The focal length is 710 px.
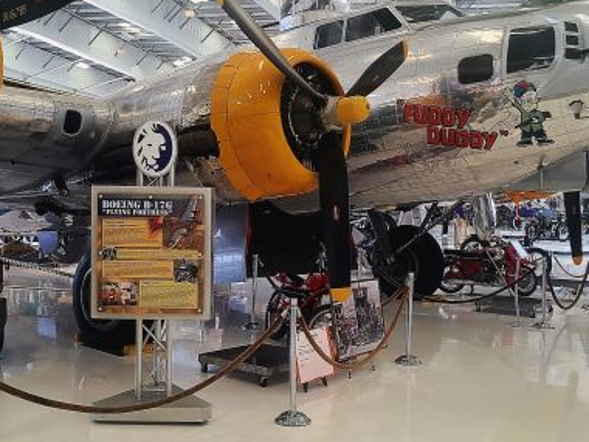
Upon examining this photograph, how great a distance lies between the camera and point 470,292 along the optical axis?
44.4 feet

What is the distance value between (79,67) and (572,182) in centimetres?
2319

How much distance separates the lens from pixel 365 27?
7.60 m

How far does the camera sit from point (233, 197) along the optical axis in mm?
6725

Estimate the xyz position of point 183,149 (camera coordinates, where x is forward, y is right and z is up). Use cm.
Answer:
(637, -100, 64)

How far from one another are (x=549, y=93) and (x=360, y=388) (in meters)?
3.14

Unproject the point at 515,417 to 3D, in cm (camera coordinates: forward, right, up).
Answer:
(544, 169, -151)

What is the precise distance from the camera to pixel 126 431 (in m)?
4.93

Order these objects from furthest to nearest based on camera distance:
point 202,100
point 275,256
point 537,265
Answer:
point 537,265 → point 275,256 → point 202,100

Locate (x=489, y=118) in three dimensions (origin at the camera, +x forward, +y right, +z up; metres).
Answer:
(6.59, 1.79, 0.94)

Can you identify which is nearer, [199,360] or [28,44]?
[199,360]

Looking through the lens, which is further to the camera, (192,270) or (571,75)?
(571,75)

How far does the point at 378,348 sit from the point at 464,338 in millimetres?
2445

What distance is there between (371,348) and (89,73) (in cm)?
2428

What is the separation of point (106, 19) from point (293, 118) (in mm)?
19217

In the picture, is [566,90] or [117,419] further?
[566,90]

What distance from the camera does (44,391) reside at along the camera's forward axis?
600 cm

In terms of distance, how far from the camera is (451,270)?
41.1 feet

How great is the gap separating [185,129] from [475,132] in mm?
2673

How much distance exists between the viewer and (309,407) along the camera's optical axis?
18.4ft

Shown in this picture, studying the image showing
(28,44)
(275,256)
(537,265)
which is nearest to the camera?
(275,256)

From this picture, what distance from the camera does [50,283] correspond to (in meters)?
14.7

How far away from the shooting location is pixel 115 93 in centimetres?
792
